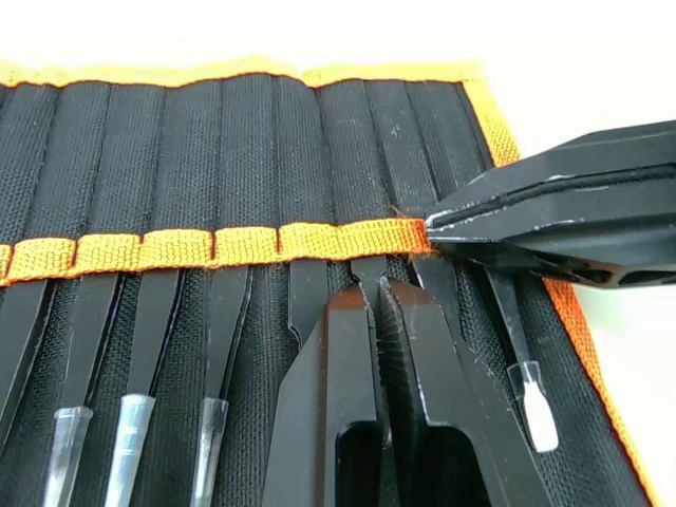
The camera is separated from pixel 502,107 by 15.0 centimetres.
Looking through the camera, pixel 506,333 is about 10.2 centimetres away.
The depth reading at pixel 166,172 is 11.7 centimetres.
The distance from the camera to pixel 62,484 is 8.2 centimetres.
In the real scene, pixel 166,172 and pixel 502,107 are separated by 11.7 centimetres, point to point.
